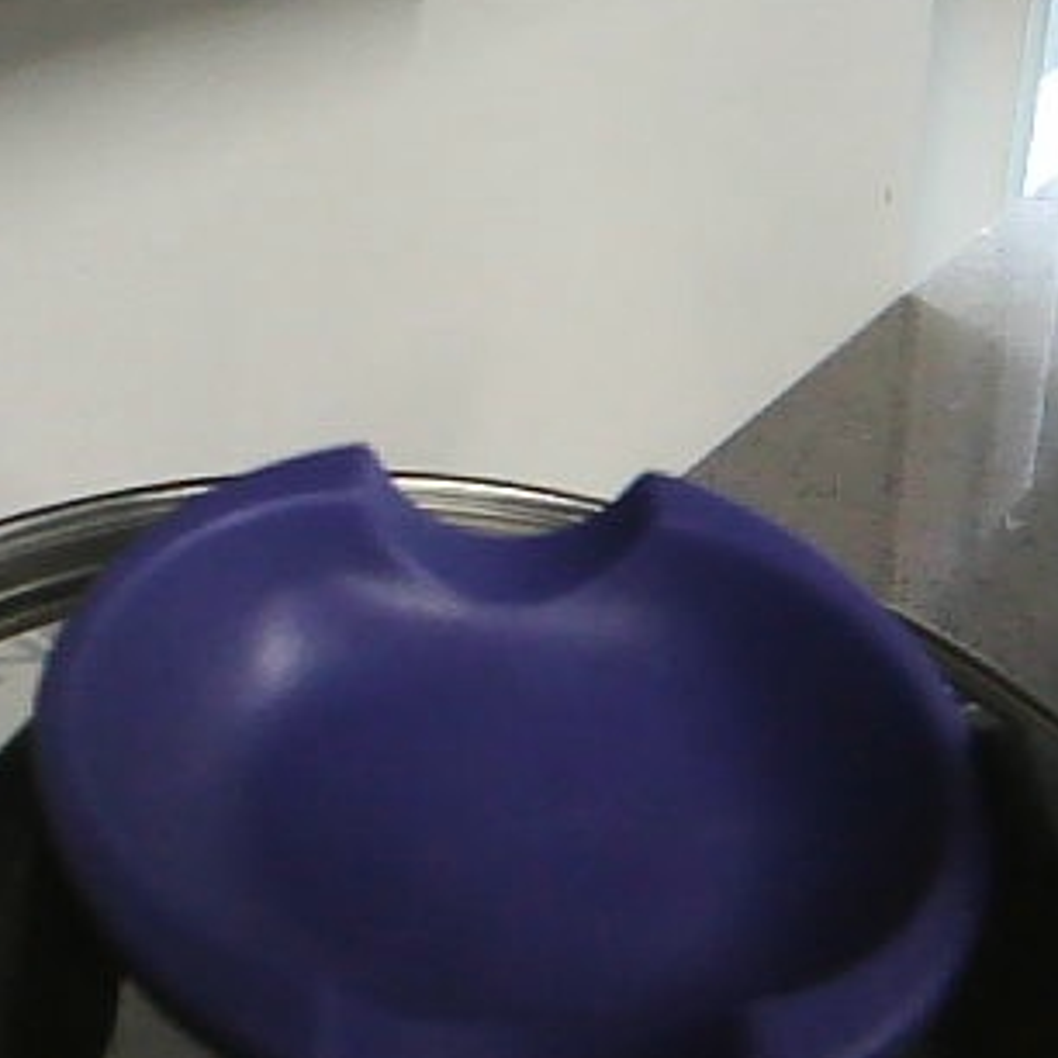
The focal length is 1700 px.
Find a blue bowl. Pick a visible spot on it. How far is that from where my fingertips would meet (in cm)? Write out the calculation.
Where the fingertips would meet: pixel (535, 834), depth: about 11.6 cm
Blue bowl: pixel (551, 848), depth: about 10.5 cm
Forward = object depth - fingertip depth = 10.5 - 11.6 = -1.1 cm
Right of the fingertips: about 0.1 cm
Down from the fingertips: about -0.2 cm
Straight-line distance = sqrt(forward^2 + right^2 + down^2) = sqrt((-1.1)^2 + 0.1^2 + (-0.2)^2) = 1.1 cm
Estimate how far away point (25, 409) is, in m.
0.410
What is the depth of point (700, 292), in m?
0.698
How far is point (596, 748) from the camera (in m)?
0.113
